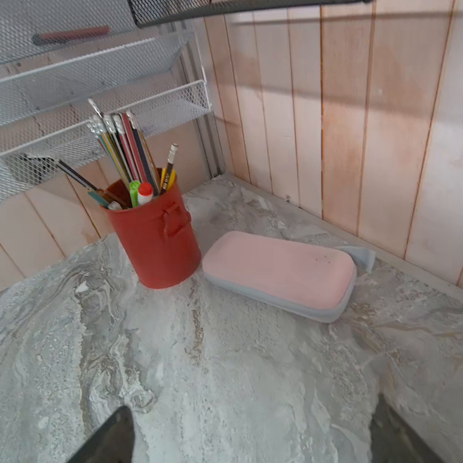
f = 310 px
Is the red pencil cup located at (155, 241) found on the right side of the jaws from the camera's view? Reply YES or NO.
NO
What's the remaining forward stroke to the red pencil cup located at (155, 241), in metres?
0.269 m
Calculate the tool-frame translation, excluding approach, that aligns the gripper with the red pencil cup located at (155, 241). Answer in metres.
left: 0.121 m and down: 0.073 m
